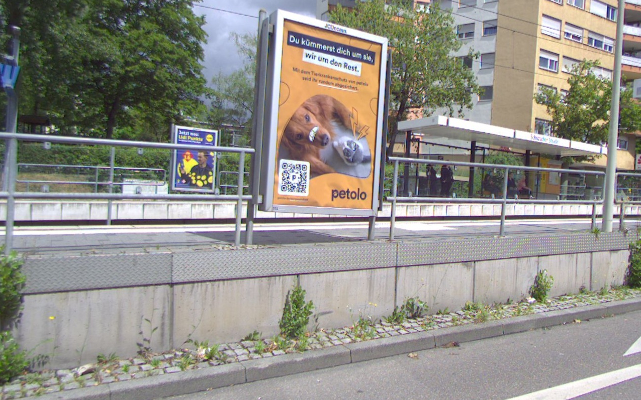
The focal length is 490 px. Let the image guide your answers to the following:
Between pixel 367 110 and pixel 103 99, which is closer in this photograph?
pixel 367 110

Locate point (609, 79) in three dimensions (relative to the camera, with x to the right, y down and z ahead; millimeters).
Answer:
(4459, -1794, 7491)

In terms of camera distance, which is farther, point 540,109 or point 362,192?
point 540,109

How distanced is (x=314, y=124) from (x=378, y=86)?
0.88 meters

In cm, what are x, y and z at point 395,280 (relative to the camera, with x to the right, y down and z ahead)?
(83, 85, 543)

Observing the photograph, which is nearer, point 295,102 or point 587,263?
point 295,102

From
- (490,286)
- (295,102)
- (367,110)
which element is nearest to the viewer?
(295,102)

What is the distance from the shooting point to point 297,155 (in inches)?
192

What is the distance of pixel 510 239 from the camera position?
630cm

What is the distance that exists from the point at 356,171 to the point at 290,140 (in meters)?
0.81

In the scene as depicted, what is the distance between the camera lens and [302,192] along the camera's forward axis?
4949mm

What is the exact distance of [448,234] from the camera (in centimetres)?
609

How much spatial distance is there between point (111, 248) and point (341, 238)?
2290mm

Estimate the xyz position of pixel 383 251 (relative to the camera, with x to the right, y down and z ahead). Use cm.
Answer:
(68, 54, 533)

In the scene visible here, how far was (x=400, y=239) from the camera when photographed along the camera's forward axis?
5460 mm

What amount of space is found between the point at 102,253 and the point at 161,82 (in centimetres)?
3076

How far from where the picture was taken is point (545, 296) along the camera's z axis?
6.47 meters

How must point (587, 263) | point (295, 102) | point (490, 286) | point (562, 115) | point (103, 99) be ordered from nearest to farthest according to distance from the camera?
point (295, 102)
point (490, 286)
point (587, 263)
point (103, 99)
point (562, 115)

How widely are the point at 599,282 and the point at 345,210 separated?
457cm

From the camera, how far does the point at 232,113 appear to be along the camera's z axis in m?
43.5

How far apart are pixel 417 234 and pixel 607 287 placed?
3.45m

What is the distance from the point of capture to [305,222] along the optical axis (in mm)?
6931

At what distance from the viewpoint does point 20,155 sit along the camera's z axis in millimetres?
25119
